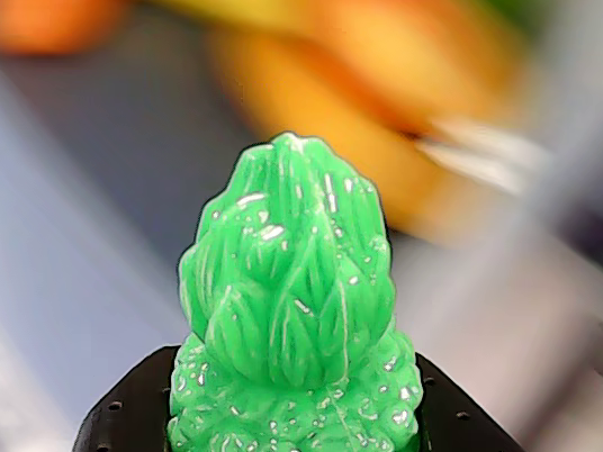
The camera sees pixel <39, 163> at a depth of 27.0 centimeters.
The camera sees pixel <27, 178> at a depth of 26.9 centimeters.
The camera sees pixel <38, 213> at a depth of 26.7 centimeters.
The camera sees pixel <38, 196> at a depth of 26.8 centimeters.
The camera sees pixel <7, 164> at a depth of 27.0 centimeters.
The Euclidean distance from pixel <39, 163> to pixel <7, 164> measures 1.3 centimeters.
